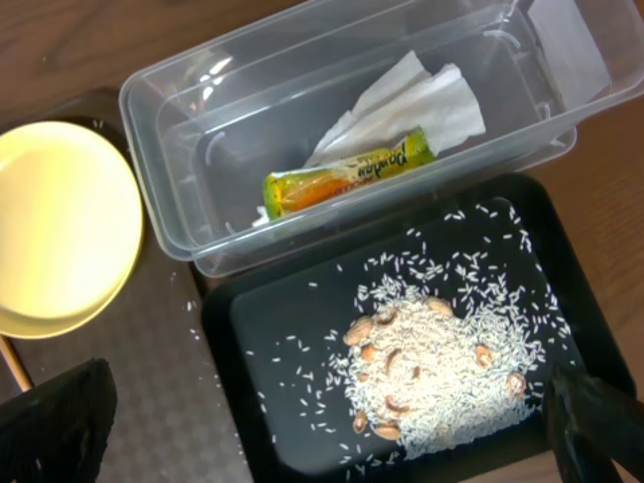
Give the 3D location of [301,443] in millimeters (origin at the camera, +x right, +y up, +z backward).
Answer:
(-16, -157, -339)

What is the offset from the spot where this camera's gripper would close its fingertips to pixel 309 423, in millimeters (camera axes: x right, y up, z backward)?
(-10, -108, -245)

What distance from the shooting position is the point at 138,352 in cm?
36.7

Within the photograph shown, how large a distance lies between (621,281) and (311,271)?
0.791ft

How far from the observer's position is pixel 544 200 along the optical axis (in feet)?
1.11

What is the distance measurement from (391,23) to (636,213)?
242 millimetres

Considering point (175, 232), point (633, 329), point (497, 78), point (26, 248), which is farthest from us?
point (26, 248)

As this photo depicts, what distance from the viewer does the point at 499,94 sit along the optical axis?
359mm

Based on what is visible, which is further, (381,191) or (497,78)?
(497,78)

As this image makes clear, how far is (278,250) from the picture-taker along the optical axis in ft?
1.18

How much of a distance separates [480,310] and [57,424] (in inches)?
12.36

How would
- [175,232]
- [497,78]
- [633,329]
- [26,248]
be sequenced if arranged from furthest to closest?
[26,248], [497,78], [633,329], [175,232]

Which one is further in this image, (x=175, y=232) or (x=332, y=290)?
(x=332, y=290)

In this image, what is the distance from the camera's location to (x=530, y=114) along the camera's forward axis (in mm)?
355

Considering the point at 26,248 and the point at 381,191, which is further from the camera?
the point at 26,248

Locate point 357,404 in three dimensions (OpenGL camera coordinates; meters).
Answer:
(0.028, -0.126, -0.337)

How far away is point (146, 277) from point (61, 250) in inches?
3.37

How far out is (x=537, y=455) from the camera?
1.045 ft

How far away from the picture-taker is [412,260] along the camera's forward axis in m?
0.35

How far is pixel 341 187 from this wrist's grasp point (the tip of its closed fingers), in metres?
0.25

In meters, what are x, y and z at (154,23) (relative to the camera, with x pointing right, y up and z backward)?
(-0.155, 0.203, -0.402)

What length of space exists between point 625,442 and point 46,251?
1.421 feet

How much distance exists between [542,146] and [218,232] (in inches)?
10.82

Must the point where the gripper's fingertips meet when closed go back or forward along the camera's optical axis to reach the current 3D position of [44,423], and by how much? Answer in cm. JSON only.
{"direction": "back", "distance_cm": 2.2}

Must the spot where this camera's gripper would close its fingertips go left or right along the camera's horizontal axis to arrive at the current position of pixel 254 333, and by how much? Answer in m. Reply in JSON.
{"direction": "left", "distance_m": 0.055}

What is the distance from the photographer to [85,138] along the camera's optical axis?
0.38 m

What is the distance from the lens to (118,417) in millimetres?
362
